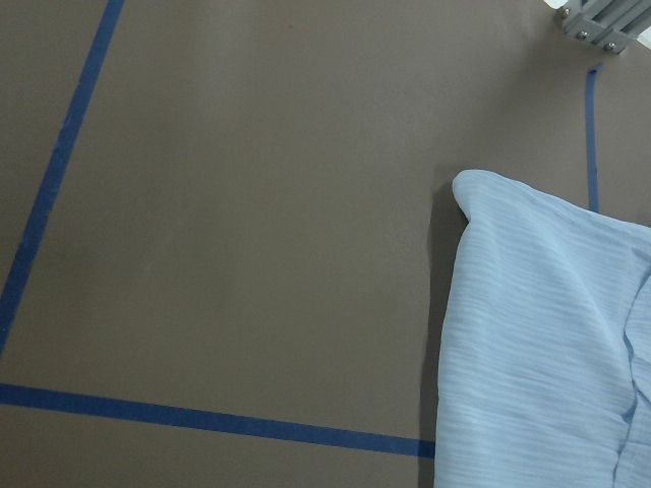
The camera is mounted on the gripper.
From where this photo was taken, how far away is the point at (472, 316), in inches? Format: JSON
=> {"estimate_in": 13.0}
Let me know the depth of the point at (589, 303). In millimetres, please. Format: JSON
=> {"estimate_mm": 363}
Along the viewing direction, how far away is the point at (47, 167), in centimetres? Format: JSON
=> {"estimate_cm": 27.9}
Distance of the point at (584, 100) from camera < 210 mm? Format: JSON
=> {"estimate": false}
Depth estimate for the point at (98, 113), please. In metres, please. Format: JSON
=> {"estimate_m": 0.297}
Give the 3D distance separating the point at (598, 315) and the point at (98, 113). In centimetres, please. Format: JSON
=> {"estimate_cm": 38.3}
